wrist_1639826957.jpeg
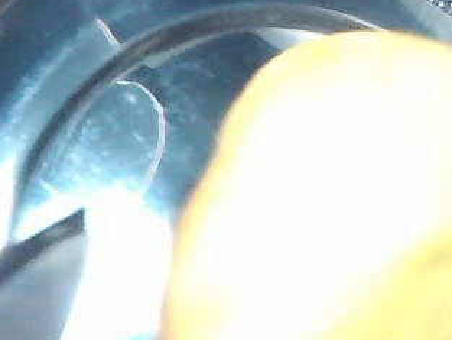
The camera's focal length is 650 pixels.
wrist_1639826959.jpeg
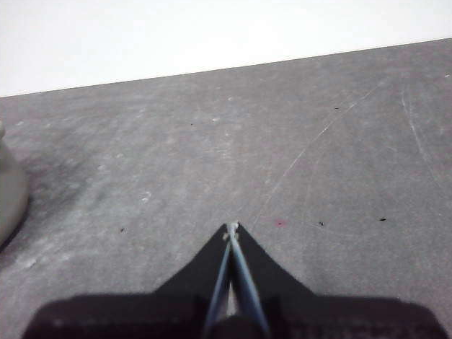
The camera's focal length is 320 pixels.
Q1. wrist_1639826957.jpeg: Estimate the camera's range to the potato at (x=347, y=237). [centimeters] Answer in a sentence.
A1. From where the picture was taken, the potato at (x=347, y=237) is about 9.8 centimeters away.

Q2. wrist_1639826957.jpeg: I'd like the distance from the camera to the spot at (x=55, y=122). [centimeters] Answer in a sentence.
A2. The z-distance from the camera to the spot at (x=55, y=122) is 17.2 centimeters.

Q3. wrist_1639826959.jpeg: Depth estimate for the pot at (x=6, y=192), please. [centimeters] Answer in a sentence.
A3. The pot at (x=6, y=192) appears at a camera distance of 32.4 centimeters.

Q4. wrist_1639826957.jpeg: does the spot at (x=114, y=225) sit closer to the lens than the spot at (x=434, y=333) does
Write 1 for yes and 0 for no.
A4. 0

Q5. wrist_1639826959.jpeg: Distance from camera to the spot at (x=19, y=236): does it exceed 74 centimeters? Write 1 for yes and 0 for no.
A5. 0

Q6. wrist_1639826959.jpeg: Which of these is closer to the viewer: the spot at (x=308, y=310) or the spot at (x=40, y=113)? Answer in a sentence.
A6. Comparing the spot at (x=308, y=310) with the spot at (x=40, y=113), the nearer to the camera is the spot at (x=308, y=310).

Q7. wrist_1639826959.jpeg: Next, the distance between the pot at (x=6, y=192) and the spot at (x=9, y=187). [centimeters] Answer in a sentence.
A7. The spot at (x=9, y=187) lies at a distance from the pot at (x=6, y=192) of about 0.9 centimeters.

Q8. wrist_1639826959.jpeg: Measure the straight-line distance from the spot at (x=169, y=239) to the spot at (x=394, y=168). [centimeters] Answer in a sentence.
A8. As the crow flies, the spot at (x=169, y=239) to the spot at (x=394, y=168) is 24.3 centimeters.

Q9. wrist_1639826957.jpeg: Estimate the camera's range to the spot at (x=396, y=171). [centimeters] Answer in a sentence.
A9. By my estimate, the spot at (x=396, y=171) is 9.8 centimeters from the camera.

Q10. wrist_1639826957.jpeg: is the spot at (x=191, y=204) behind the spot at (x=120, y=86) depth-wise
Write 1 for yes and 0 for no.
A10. 0

